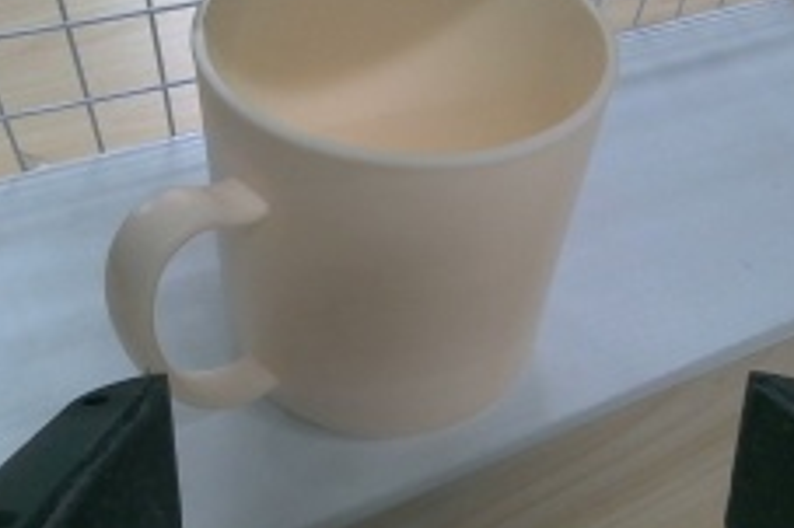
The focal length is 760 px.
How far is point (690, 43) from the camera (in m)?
0.328
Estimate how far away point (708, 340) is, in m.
0.227
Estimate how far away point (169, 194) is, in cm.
13.0
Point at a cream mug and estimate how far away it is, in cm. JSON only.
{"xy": [407, 197], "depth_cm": 12.7}
